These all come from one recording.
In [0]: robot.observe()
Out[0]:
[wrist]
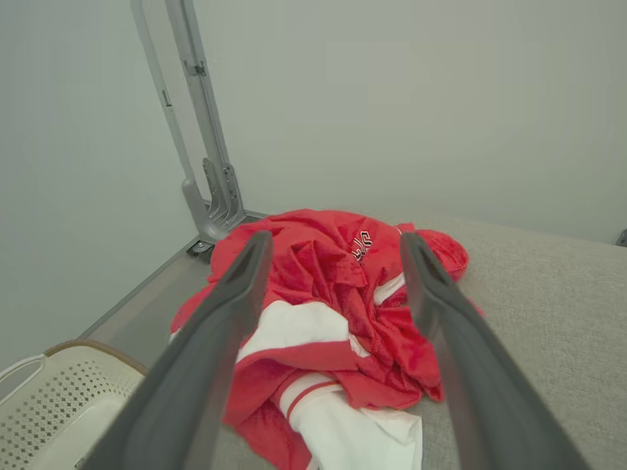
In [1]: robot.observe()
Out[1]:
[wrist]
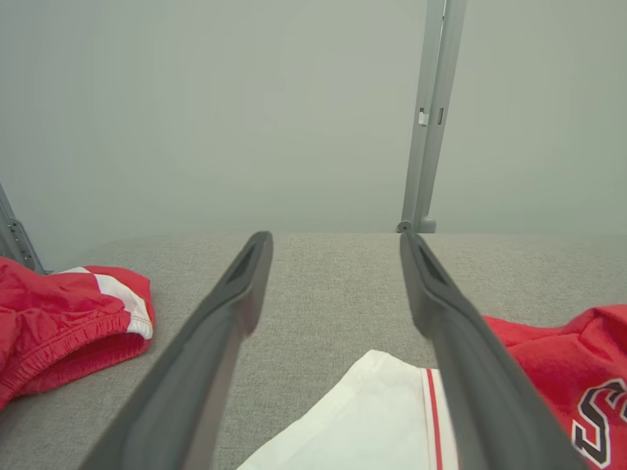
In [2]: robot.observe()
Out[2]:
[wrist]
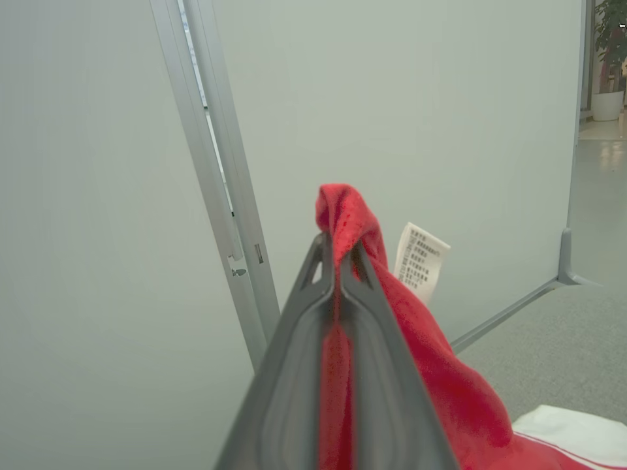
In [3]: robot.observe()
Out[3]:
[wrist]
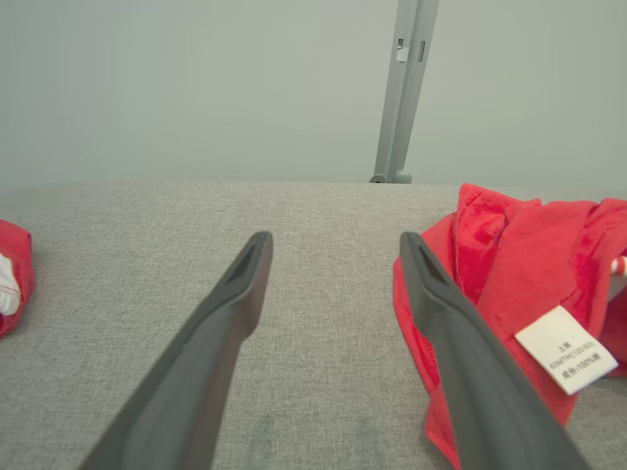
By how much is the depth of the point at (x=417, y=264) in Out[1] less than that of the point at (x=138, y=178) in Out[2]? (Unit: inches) 13.0 inches
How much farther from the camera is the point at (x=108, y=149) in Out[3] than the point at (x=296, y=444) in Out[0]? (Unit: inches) 16.8 inches
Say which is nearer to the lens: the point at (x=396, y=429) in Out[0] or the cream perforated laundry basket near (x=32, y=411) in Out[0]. The point at (x=396, y=429) in Out[0]
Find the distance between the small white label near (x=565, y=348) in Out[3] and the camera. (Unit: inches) Approx. 5.1 inches
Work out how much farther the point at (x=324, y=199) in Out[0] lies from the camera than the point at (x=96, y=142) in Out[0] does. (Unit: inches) Approx. 10.4 inches
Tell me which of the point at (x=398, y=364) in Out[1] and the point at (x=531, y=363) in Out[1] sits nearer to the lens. The point at (x=531, y=363) in Out[1]
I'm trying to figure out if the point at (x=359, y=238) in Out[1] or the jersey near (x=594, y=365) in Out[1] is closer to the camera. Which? The jersey near (x=594, y=365) in Out[1]
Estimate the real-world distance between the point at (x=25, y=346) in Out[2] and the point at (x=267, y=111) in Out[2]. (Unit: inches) Approx. 17.8 inches
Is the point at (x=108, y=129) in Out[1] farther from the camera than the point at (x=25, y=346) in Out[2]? Yes
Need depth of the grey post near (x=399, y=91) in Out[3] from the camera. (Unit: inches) Approx. 23.6 inches
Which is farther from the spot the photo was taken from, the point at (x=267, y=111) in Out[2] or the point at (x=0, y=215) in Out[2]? The point at (x=267, y=111) in Out[2]
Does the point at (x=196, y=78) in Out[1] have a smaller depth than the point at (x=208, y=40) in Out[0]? Yes
